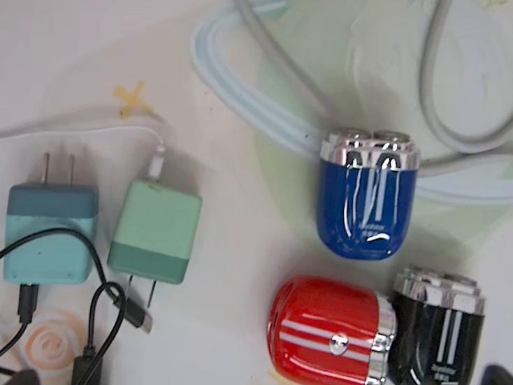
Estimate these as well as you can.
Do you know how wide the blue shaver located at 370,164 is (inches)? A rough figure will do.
~2 in
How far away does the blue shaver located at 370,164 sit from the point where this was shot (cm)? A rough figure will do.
~26 cm
